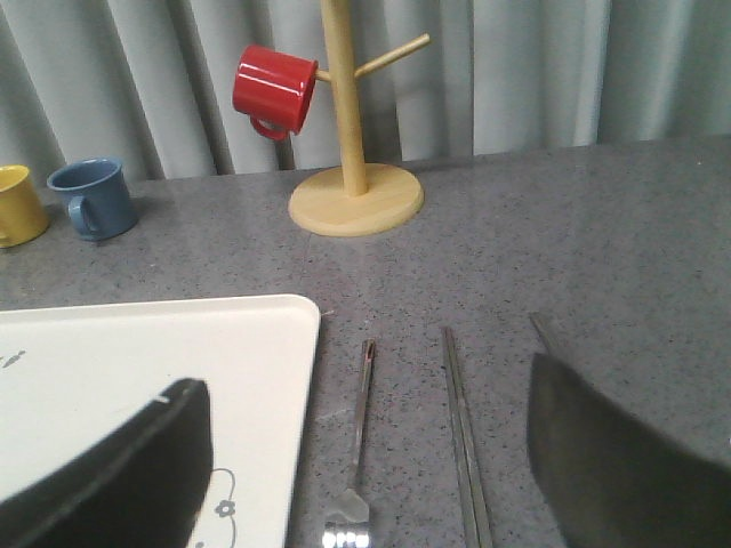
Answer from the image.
lateral/vertical alignment correction for the fork at pixel (x=348, y=513)
Answer: 1.2 cm to the left, 17.7 cm down.
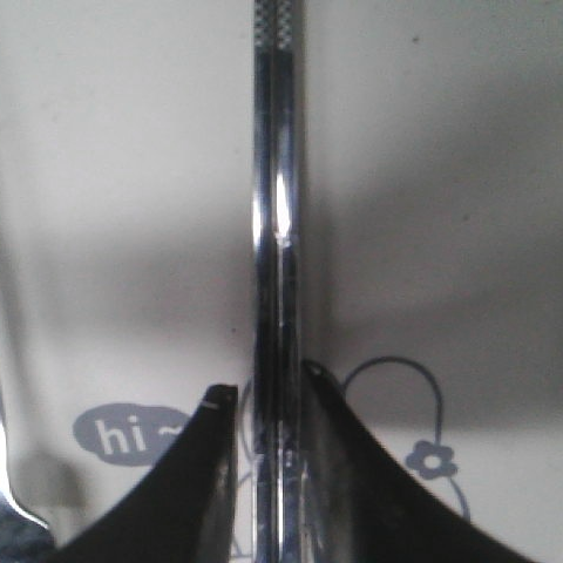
lateral/vertical alignment correction for the fork
Answer: 6.4 cm to the left, 3.7 cm down.
